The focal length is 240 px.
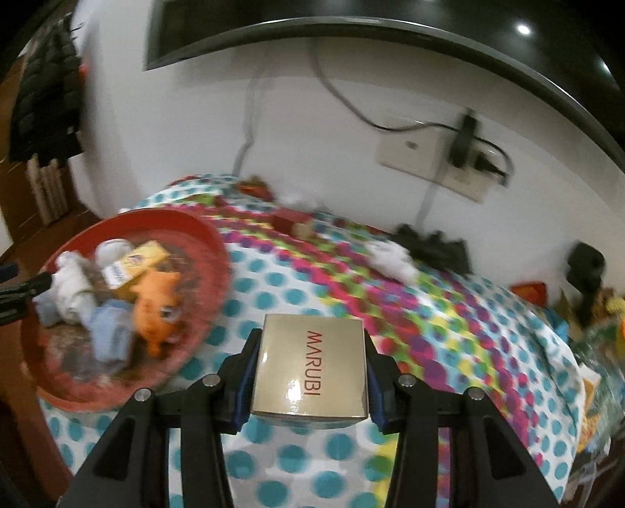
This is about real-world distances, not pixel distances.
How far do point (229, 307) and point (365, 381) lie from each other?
195 mm

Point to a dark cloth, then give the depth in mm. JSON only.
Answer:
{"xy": [429, 250], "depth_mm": 324}

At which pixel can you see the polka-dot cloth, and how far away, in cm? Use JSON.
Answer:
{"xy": [390, 313], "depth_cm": 26.3}

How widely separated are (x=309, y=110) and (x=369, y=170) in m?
0.142

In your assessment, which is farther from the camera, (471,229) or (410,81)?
(471,229)

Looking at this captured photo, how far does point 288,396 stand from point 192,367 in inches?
6.08

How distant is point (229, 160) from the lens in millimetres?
463

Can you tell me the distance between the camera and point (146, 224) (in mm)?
328

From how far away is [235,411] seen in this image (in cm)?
6.4

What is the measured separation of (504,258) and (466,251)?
8.2cm

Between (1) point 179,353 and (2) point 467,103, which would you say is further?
(2) point 467,103

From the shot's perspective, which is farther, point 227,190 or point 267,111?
point 227,190

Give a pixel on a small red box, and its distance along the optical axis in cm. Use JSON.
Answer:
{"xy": [288, 222], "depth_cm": 34.2}

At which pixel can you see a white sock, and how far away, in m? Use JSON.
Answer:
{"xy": [390, 261], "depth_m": 0.291}

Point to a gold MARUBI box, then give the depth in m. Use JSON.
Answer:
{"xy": [312, 367], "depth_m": 0.086}

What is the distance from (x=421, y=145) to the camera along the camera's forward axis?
27.9cm

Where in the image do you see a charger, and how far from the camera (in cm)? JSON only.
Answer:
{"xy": [464, 153], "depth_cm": 21.9}

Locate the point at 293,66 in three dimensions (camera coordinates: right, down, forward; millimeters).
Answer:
(-24, -333, 288)

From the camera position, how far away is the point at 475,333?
0.243 m

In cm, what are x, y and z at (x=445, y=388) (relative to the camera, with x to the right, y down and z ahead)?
(13.8, 11.9, 19.1)

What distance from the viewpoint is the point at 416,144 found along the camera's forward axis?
28.1cm

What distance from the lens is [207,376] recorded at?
7.4cm

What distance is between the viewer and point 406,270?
28.9 cm
